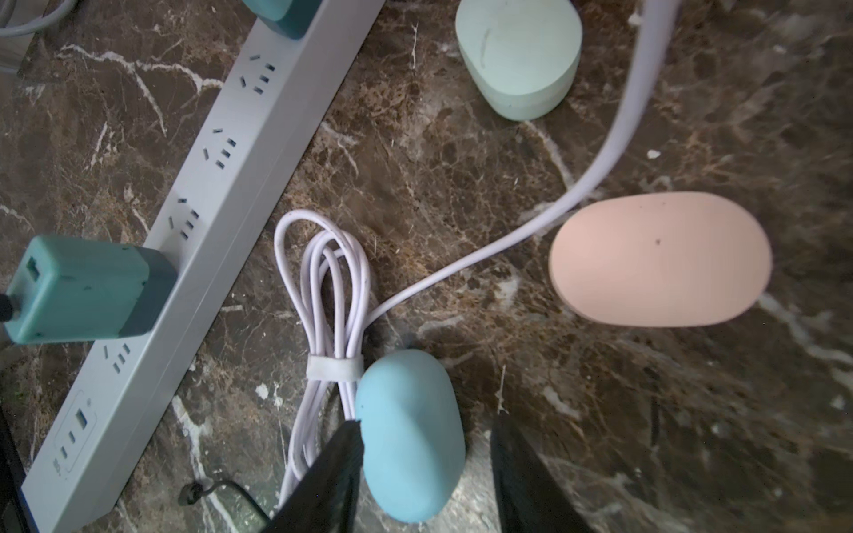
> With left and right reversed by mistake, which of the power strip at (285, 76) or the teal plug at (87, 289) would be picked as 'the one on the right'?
The teal plug.
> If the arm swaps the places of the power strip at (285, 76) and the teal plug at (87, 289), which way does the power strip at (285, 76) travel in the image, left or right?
Left.
